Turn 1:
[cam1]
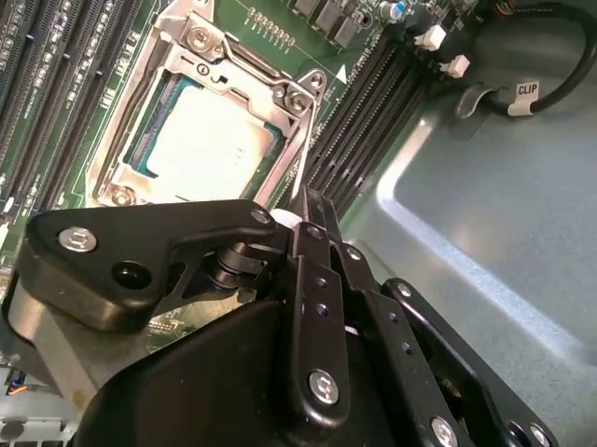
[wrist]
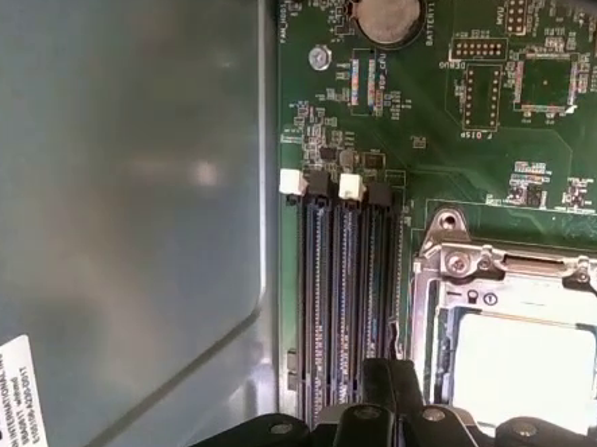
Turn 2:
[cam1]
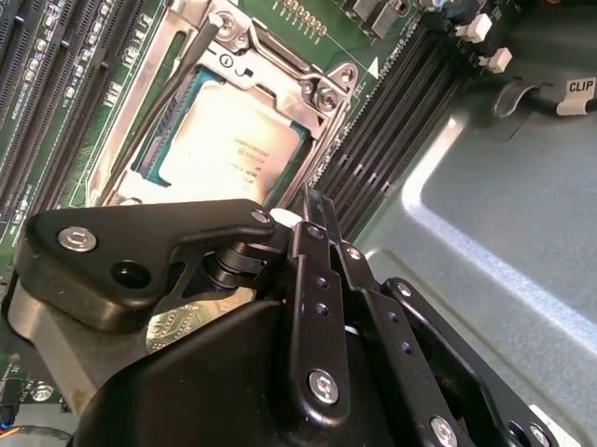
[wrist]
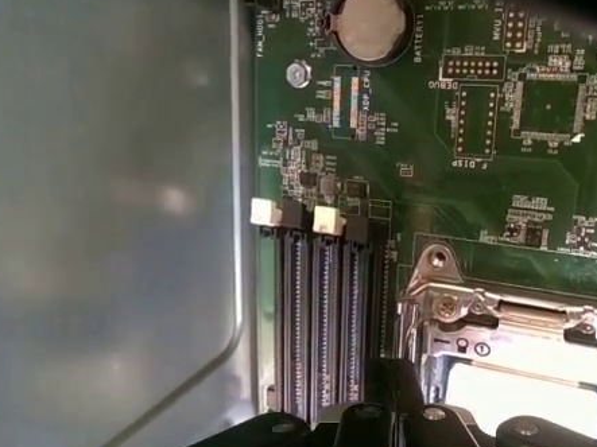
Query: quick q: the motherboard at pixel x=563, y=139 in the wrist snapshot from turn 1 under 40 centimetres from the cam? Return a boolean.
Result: True
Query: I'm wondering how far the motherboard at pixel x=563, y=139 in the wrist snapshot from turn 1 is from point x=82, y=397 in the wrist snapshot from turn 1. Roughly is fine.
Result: 15 centimetres
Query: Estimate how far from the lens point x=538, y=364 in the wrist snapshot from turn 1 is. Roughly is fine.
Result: 16 centimetres
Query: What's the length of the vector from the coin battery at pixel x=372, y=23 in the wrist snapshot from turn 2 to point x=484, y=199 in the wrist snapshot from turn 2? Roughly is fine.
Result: 6 centimetres
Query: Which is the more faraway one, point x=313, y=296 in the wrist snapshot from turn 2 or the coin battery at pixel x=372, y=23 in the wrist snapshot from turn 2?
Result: Point x=313, y=296 in the wrist snapshot from turn 2
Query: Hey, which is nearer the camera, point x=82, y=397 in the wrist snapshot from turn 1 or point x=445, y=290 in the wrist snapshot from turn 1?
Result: Point x=82, y=397 in the wrist snapshot from turn 1
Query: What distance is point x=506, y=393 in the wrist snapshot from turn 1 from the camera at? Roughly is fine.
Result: 17 centimetres
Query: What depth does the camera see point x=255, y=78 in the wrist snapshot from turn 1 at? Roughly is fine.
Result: 18 centimetres
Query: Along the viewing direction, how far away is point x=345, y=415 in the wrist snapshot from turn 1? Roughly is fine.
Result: 11 centimetres
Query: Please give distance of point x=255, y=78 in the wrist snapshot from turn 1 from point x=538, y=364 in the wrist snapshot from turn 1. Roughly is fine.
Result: 13 centimetres
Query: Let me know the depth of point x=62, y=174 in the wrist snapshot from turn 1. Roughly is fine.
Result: 11 centimetres
